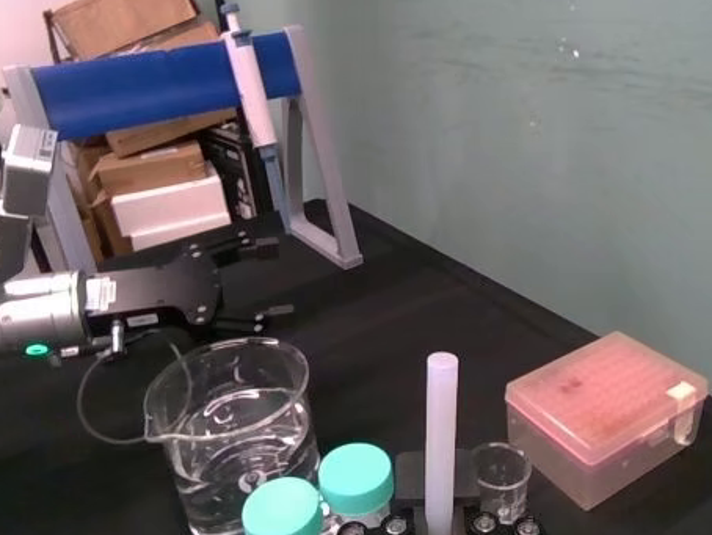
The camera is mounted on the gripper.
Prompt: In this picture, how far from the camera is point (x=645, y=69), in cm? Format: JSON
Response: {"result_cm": 73.4}

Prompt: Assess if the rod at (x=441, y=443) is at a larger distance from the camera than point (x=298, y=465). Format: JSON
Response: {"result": false}

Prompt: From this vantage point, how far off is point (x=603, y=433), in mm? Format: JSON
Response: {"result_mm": 386}

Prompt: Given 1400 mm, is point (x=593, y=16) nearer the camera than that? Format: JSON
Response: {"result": true}

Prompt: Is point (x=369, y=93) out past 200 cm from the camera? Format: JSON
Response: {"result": false}

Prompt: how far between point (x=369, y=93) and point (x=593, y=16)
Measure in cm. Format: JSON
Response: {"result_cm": 62.9}

